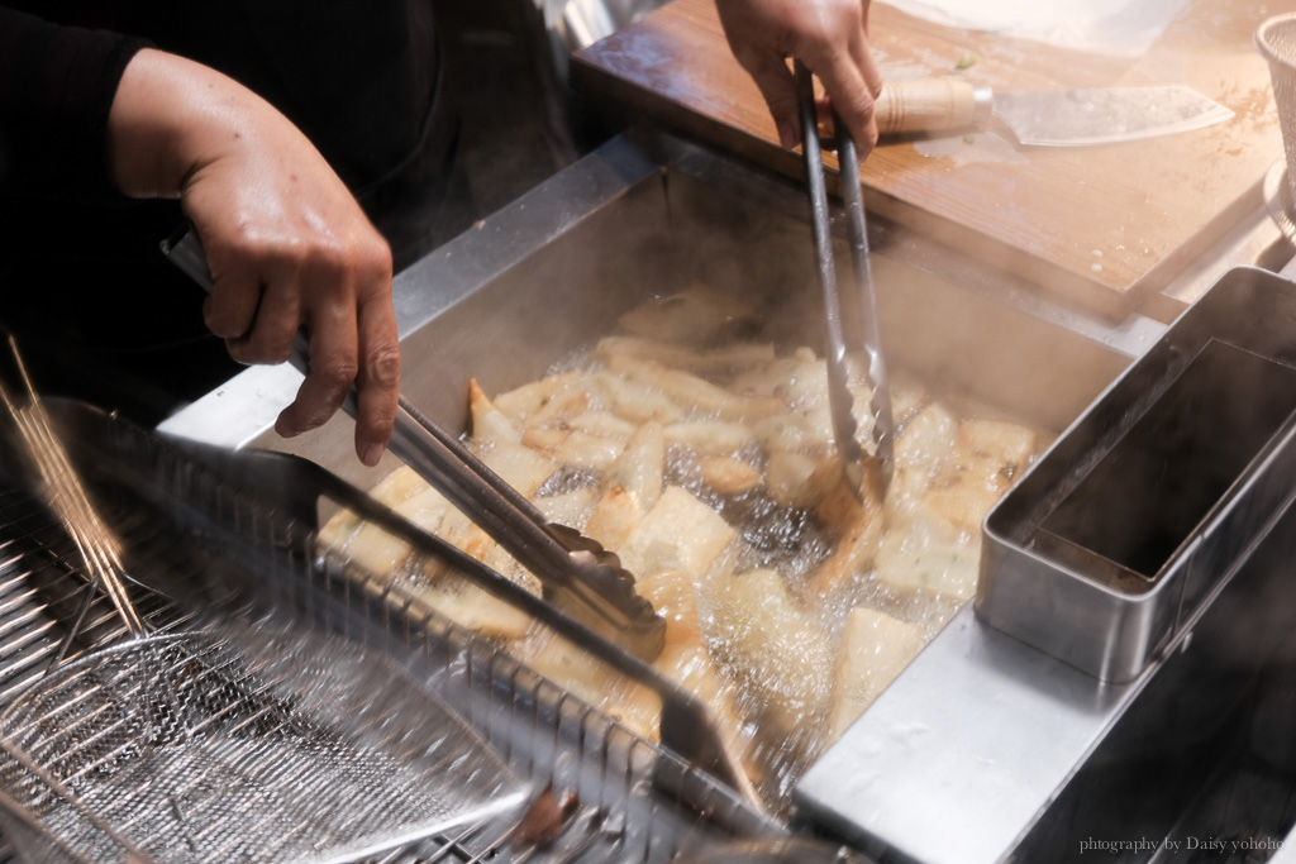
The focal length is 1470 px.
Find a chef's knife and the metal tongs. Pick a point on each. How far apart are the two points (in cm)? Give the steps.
Chef's knife: at (1046, 111), depth ≈ 89.6 cm
Metal tongs: at (500, 510), depth ≈ 66.3 cm
Gap across the image ≈ 38.5 cm
Depth gap = 89.6 - 66.3 = 23.3 cm
Distance = sqrt(gap across the image^2 + depth gap^2) = sqrt(38.5^2 + 23.3^2) = 45.0 cm
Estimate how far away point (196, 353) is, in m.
0.959
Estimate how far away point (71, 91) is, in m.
0.677
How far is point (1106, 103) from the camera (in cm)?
89.8
